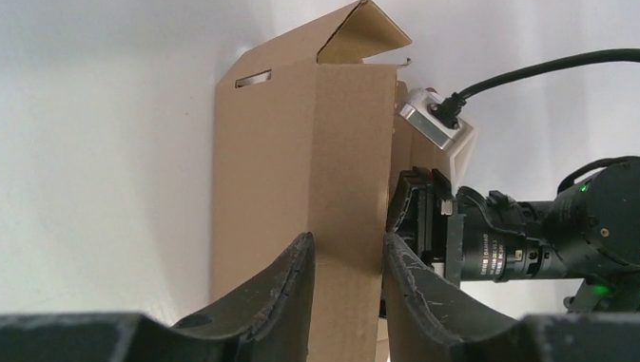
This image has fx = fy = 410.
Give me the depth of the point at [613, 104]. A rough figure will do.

Roughly 47 cm

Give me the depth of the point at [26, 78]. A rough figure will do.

Roughly 22 cm

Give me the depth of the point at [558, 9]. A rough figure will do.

Roughly 40 cm

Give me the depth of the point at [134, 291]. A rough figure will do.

Roughly 26 cm

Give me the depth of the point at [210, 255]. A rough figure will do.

Roughly 27 cm

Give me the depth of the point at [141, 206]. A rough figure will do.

Roughly 25 cm

